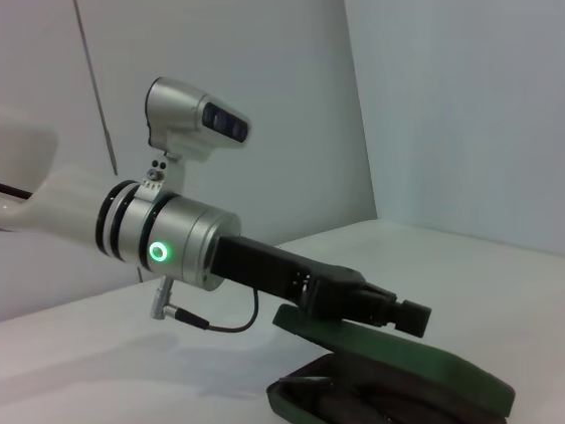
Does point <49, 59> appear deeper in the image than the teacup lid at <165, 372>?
no teacup lid in view

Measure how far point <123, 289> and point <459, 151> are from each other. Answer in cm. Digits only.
44.6

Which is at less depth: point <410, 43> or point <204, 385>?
point <204, 385>

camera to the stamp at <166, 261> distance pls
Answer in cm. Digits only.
stamp not visible

